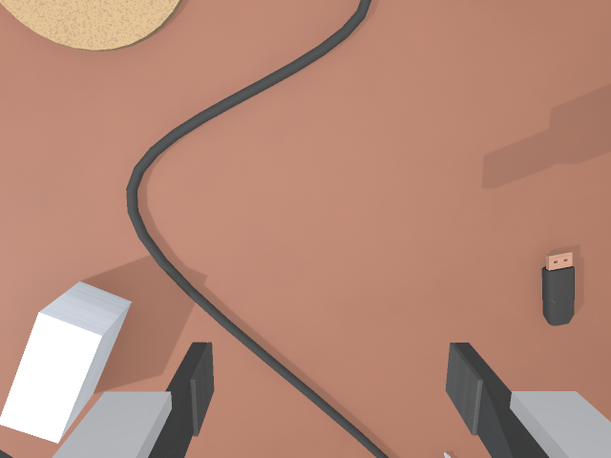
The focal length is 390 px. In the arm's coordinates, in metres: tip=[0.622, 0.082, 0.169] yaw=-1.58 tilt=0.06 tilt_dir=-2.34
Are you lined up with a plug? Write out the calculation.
Plug: at (558, 288)
Going straight down, the gripper lands at: (308, 258)
Gap right in the image ≈ 0.148 m
Gap up in the image ≈ -0.018 m
Image right, in the arm's axes = (cos(yaw), sin(yaw)) = (cos(-1.58), sin(-1.58)) = (-0.009, -1.000)
Image up, in the arm's axes = (-sin(yaw), cos(yaw)) = (1.000, -0.009)
Move = gap right × image right + gap up × image up = 0.148 × (-0.009, -1.000) + (-0.018) × (1.000, -0.009) = (-0.019, -0.148) m
Target = tip + move = (0.622, 0.082) + (-0.019, -0.148) = (0.603, -0.066) m
Length of the move = √((-0.019)² + (-0.148)²) = 0.149 m
Lined up (within 0.02 m)? 0.149 ≥ 0.02, so no
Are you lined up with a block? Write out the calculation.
Block: at (63, 361)
Going straight down, the gripper lands at: (308, 258)
Gap right in the image ≈ -0.123 m
Gap up in the image ≈ -0.039 m
Image right, in the arm's axes = (cos(yaw), sin(yaw)) = (cos(-1.58), sin(-1.58)) = (-0.009, -1.000)
Image up, in the arm's axes = (-sin(yaw), cos(yaw)) = (1.000, -0.009)
Move = gap right × image right + gap up × image up = -0.123 × (-0.009, -1.000) + (-0.039) × (1.000, -0.009) = (-0.038, 0.123) m
Target = tip + move = (0.622, 0.082) + (-0.038, 0.123) = (0.584, 0.205) m
Length of the move = √((-0.038)² + 0.123²) = 0.129 m
Lined up (within 0.02 m)? 0.129 ≥ 0.02, so no
